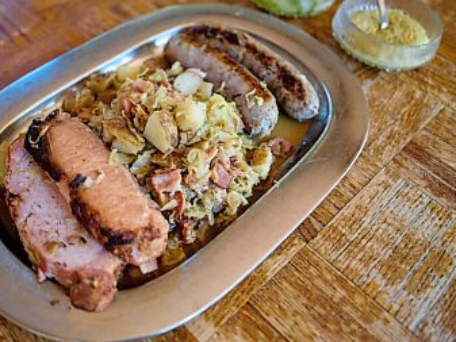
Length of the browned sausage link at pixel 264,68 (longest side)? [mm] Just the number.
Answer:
118
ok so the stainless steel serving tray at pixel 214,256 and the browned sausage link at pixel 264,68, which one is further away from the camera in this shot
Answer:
browned sausage link
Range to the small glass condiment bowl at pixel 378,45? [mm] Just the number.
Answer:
561
